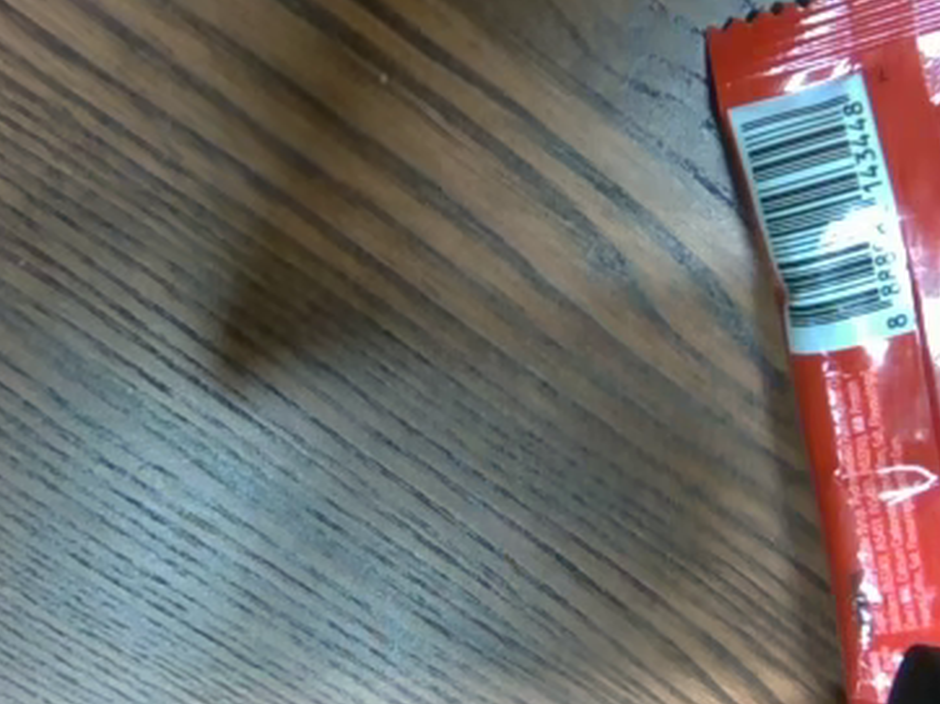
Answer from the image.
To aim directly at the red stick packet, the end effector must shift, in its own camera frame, up.
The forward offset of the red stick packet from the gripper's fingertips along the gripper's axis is 39 millimeters.
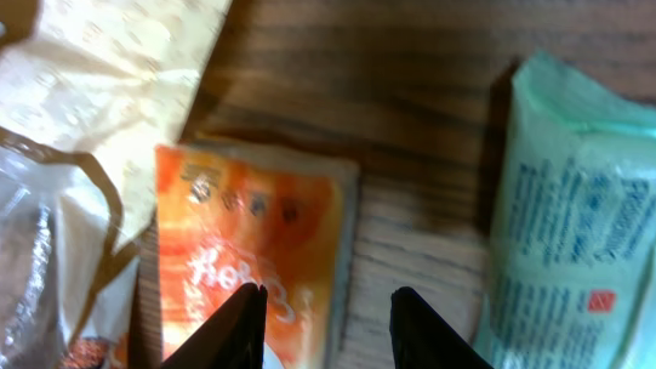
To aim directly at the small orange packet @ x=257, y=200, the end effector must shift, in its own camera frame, up.
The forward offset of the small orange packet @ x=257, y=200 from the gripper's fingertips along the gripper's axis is 12 millimeters.
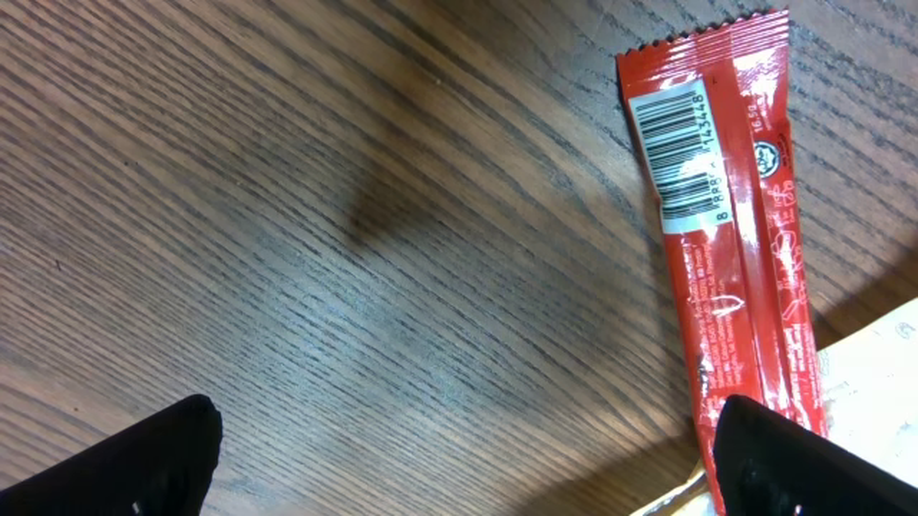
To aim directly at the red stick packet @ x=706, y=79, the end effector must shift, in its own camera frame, up.
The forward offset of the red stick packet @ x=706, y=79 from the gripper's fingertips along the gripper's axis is 39 millimeters.
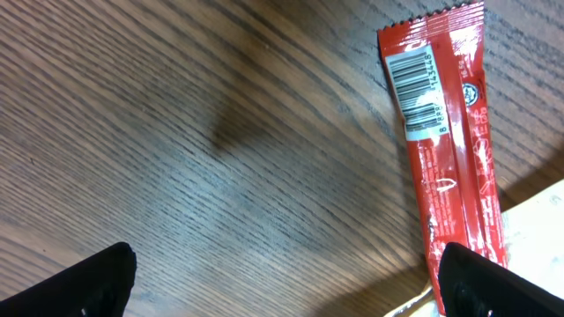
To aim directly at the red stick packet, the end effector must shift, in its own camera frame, up.
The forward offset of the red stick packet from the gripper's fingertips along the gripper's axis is 38 millimeters.
